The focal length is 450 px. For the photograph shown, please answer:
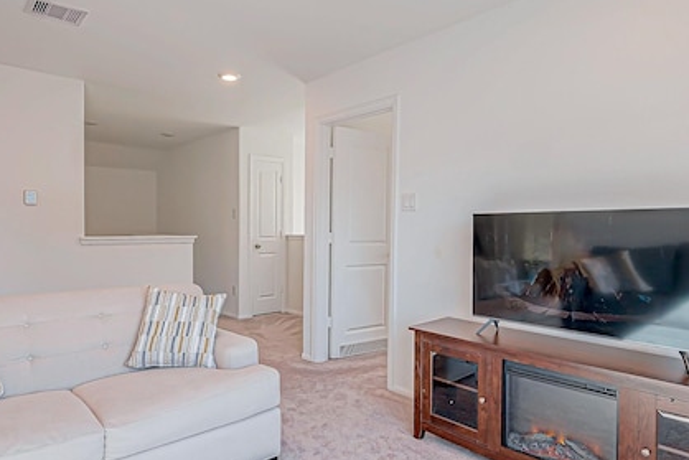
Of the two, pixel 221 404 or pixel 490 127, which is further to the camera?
pixel 490 127

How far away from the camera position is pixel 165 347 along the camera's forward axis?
2152 millimetres

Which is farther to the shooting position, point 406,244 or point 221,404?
point 406,244

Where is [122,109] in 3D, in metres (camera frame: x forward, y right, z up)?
(4.57, -2.34, 1.26)

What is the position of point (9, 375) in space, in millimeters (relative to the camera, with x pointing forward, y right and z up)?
(1800, -1453, -628)

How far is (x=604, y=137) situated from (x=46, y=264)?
392 cm

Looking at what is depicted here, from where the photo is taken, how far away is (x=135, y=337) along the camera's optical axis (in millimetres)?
2208

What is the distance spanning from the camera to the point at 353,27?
284 cm

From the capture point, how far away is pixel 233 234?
18.5ft

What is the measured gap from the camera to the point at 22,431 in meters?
1.44

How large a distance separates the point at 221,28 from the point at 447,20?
136cm

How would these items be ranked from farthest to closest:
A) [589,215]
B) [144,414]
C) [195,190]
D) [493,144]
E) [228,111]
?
[195,190], [228,111], [493,144], [589,215], [144,414]

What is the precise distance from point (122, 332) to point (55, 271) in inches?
73.5

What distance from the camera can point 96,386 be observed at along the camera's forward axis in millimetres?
1899

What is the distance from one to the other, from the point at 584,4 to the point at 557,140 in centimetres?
65

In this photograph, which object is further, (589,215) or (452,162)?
(452,162)

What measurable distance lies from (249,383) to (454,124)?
6.30 ft

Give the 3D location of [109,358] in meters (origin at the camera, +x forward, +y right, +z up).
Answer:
(2.10, -1.16, -0.63)

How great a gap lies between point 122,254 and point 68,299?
185 cm

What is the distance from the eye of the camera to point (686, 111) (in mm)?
2069

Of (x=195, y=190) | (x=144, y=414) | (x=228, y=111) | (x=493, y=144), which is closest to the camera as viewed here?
(x=144, y=414)

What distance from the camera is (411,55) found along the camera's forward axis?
3.10 meters

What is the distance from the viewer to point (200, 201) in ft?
20.5
